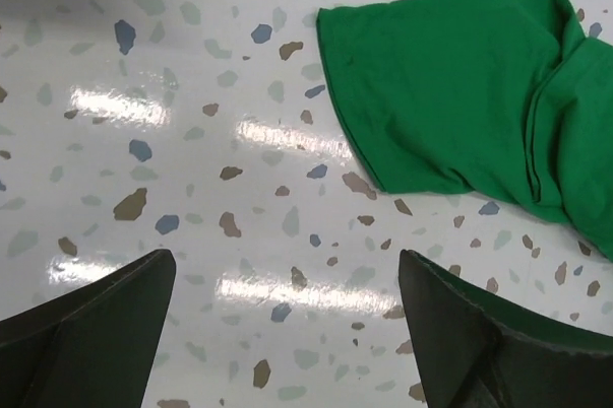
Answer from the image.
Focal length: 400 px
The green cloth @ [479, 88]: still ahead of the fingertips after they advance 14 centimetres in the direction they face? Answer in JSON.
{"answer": true}

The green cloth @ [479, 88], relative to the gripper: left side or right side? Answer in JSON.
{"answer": "right"}

